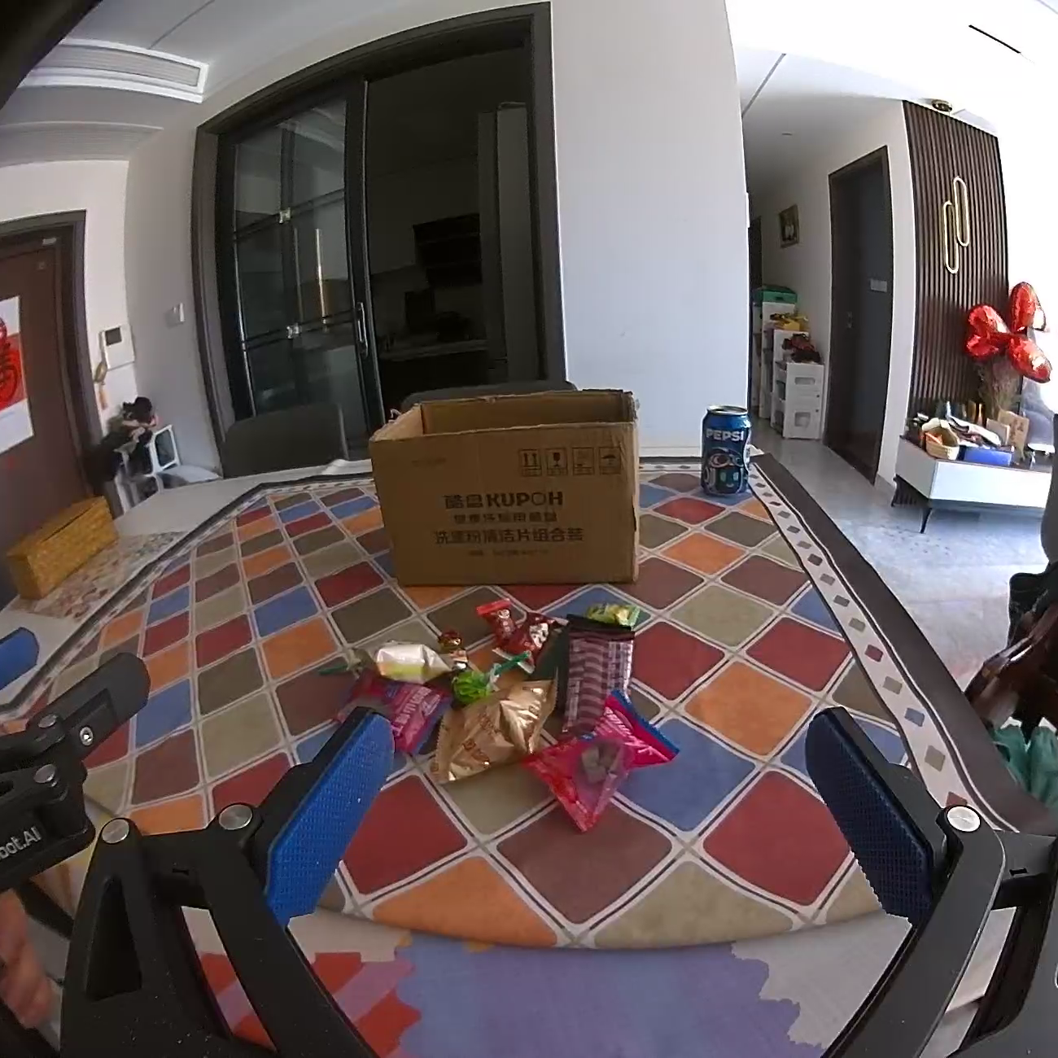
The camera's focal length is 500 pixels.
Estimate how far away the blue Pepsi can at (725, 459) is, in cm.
63.5
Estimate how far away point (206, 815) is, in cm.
21.6
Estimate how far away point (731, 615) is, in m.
0.404
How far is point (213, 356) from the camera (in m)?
1.509
